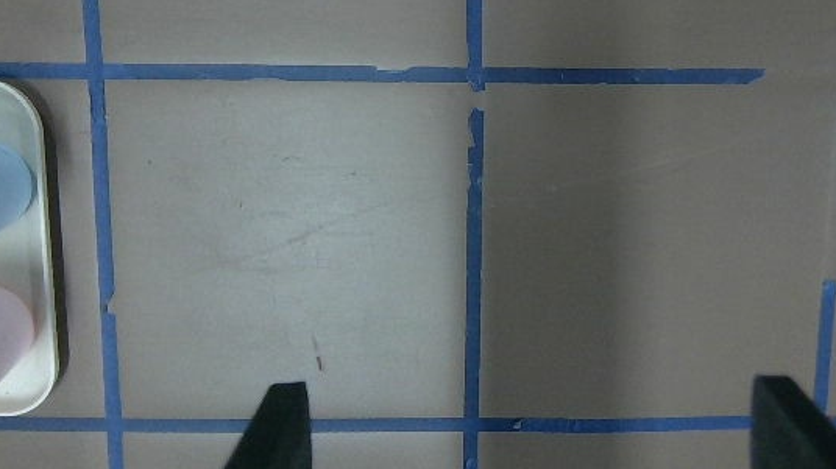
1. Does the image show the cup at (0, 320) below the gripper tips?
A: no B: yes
A
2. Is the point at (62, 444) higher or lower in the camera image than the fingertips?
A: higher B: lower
B
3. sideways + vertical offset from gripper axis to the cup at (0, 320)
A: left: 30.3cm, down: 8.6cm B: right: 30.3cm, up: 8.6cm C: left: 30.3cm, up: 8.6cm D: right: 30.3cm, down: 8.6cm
A
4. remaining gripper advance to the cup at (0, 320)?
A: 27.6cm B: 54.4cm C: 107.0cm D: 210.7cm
A
